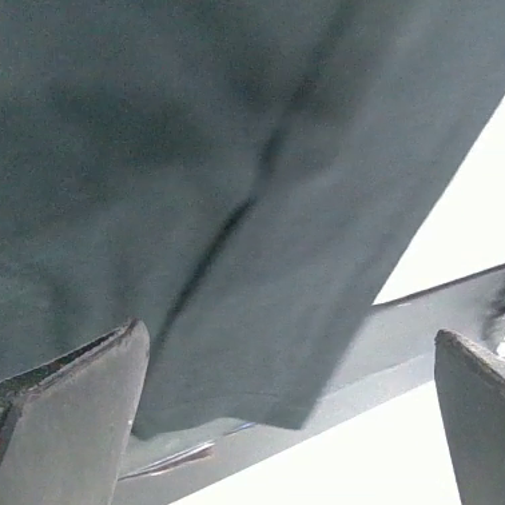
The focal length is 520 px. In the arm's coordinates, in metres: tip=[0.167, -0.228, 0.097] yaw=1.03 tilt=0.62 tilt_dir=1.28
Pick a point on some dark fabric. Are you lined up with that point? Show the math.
Dark fabric: pixel (206, 146)
Going straight down, the gripper lands at: (164, 192)
Offset right in the picture ≈ 0.019 m
Offset up in the picture ≈ 0.015 m
Picture right, in the arm's axes = (cos(yaw), sin(yaw)) = (cos(1.03), sin(1.03)) = (0.515, 0.857)
Picture up, in the arm's axes = (-sin(yaw), cos(yaw)) = (-0.857, 0.515)
Move = offset right × picture right + offset up × picture up = 0.019 × (0.515, 0.857) + 0.015 × (-0.857, 0.515) = (-0.003, 0.024) m
Target = tip + move = (0.167, -0.228) + (-0.003, 0.024) = (0.164, -0.204) m
Length of the move = √((-0.003)² + 0.024²) = 0.024 m
Lined up (within 0.02 m)? 0.024 ≥ 0.02, so no
